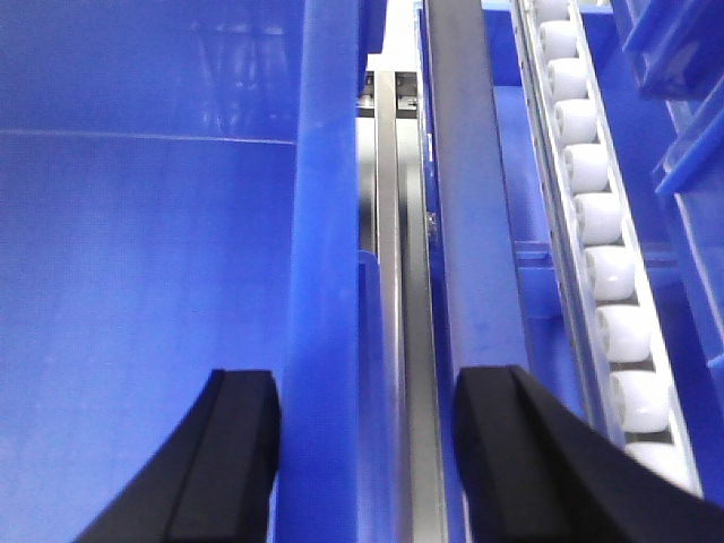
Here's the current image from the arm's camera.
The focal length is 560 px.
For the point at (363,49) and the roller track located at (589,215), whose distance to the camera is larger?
The roller track located at (589,215), it's more distant.
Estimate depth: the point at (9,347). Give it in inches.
Its depth is about 10.9 in.
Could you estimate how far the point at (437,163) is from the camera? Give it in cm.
The point at (437,163) sits about 30.6 cm away.
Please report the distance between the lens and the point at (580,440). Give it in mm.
84 mm from the camera.
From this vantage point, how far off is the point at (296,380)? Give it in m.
Roughly 0.131 m.
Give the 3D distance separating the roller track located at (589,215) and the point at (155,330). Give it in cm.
Looks like 24.7 cm.
